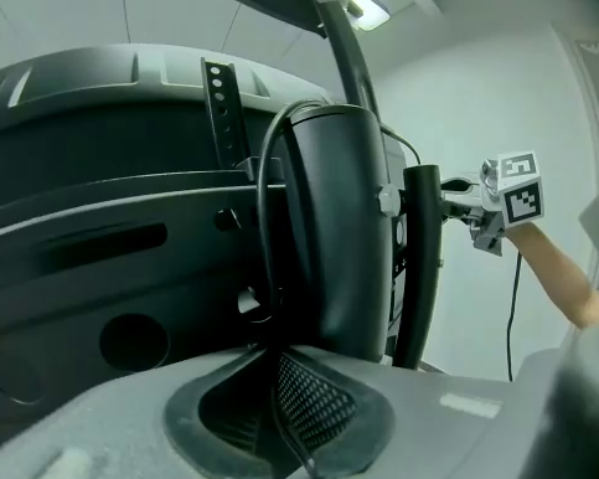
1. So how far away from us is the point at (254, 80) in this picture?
21.0 cm
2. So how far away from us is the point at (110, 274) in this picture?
4.8 cm
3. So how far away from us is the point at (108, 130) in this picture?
9.0 cm
